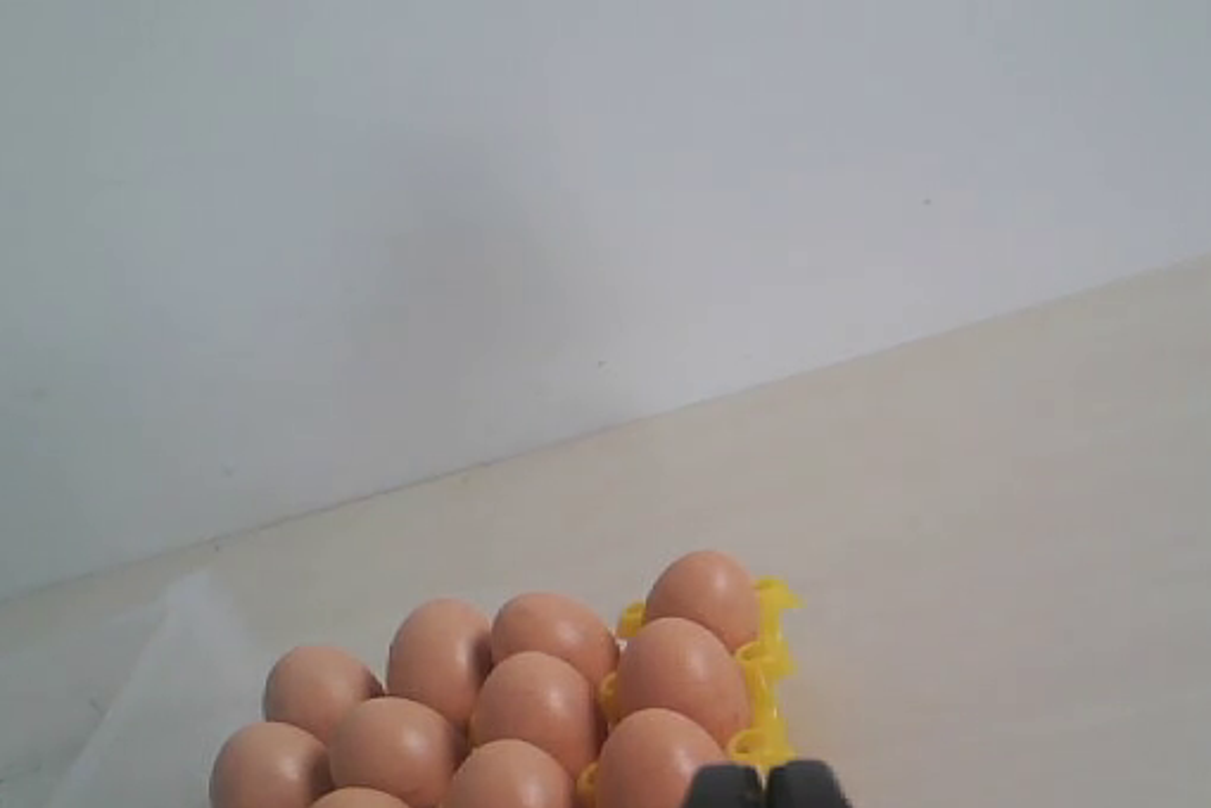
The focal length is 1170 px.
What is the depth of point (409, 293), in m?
0.674
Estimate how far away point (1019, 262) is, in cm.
67.4
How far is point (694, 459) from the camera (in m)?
0.651
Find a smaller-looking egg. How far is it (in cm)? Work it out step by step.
Position in the image: (314, 683)
Edges: (285, 722), (350, 656)
Apparent size = √((350 − 285)² + (722 − 656)²) = 93 px
Physical size ≈ 3.3 cm
Depth = focal length × physical size ÷ apparent size = 1170 × 3.3 ÷ 93 = 41.5 cm
